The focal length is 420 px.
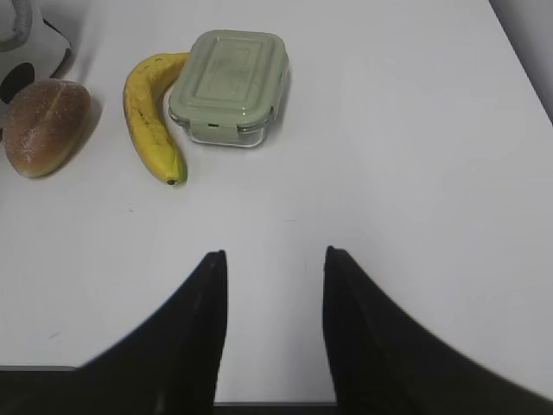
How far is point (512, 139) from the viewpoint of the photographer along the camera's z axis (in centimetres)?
44.7

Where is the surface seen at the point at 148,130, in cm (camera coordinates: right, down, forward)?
(-12.3, -5.8, 40.3)

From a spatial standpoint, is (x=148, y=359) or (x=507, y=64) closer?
(x=148, y=359)

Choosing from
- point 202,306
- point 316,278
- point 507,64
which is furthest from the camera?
point 507,64

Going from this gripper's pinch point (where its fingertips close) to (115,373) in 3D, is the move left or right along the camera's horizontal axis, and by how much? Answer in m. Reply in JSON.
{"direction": "left", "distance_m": 0.024}

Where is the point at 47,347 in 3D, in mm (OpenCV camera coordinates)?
(-176, 118, 326)

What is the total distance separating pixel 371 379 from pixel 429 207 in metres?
0.351

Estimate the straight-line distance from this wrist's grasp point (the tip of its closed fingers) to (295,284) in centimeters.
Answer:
24.0

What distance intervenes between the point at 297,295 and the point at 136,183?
0.632 feet

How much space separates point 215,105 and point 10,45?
20.7cm

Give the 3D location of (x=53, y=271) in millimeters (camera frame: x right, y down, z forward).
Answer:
(-191, 67, 362)

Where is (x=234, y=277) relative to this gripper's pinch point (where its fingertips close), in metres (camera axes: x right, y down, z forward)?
(-0.036, 0.047, 0.237)

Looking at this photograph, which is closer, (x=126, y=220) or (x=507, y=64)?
(x=126, y=220)

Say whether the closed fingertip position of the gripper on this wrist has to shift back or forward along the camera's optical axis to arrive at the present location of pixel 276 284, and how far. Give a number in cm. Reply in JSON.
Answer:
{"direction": "forward", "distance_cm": 23.4}

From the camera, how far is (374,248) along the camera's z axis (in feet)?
1.226

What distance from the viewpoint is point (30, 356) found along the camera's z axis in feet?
1.055

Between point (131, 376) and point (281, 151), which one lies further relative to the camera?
point (281, 151)

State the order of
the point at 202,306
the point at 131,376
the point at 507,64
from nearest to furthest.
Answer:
the point at 131,376 < the point at 202,306 < the point at 507,64

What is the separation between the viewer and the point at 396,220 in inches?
15.36

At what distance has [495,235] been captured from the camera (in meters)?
0.381

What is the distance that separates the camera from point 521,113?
18.45 inches

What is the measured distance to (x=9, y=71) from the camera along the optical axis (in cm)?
41.8

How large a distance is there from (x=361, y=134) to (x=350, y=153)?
0.030m

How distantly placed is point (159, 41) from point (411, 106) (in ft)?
1.060

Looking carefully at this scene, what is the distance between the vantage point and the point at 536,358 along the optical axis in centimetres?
32.1

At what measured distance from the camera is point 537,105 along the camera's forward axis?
477 millimetres
